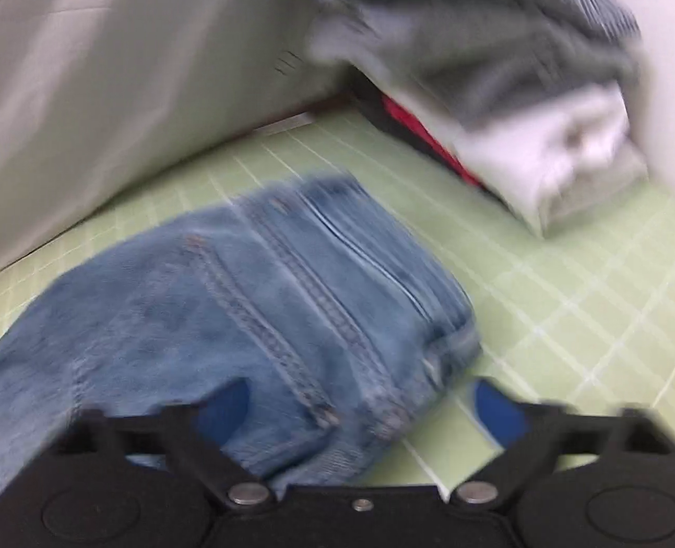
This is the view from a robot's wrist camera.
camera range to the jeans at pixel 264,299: 0.203 m
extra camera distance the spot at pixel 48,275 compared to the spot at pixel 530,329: 0.090 m
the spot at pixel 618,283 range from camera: 0.246 m
